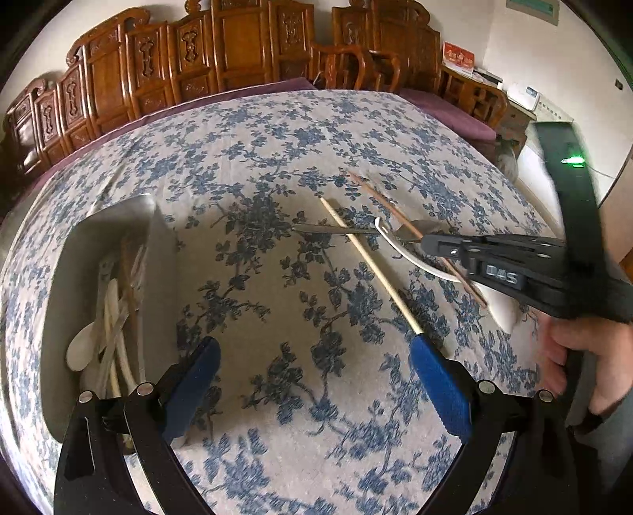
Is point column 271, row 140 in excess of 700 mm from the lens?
No
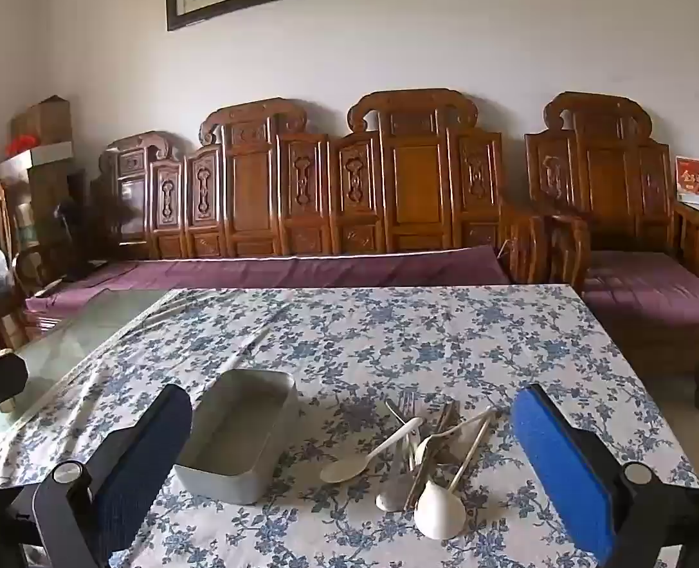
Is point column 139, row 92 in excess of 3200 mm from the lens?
No
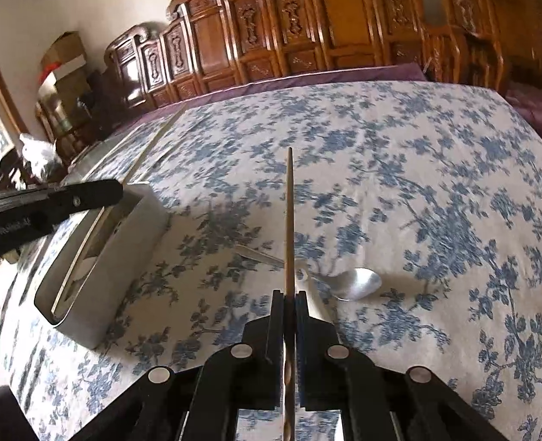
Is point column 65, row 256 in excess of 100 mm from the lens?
Yes
